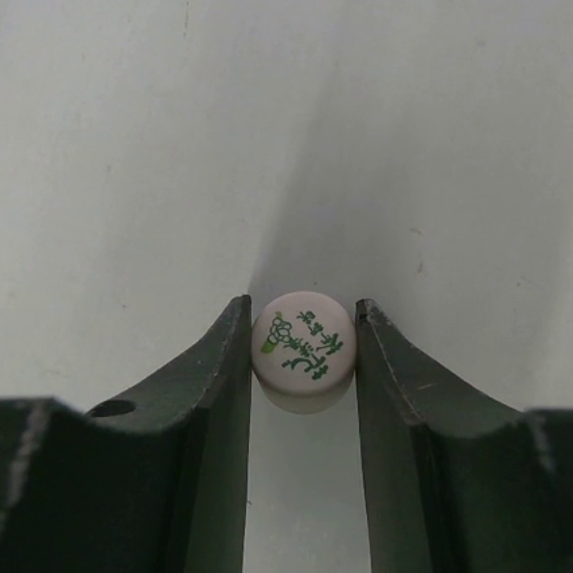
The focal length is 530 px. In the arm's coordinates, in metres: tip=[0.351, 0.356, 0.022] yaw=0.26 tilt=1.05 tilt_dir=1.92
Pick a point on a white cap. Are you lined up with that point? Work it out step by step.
White cap: at (303, 334)
Where the gripper would land, going straight down: (307, 313)
Error right in the picture ~ 0.003 m
Error up in the picture ~ -0.006 m
Picture right, in the arm's axes = (cos(yaw), sin(yaw)) = (cos(0.26), sin(0.26)) = (0.966, 0.257)
Picture up, in the arm's axes = (-sin(yaw), cos(yaw)) = (-0.257, 0.966)
Move = error right * picture right + error up * picture up = 0.003 * (0.966, 0.257) + (-0.006) * (-0.257, 0.966) = (0.004, -0.005) m
New position = tip + move = (0.351, 0.356) + (0.004, -0.005) = (0.355, 0.351) m
Length of the move = sqrt(0.004**2 + (-0.005)**2) = 0.006 m
Lined up (within 0.02 m)? 0.006 < 0.02, so yes
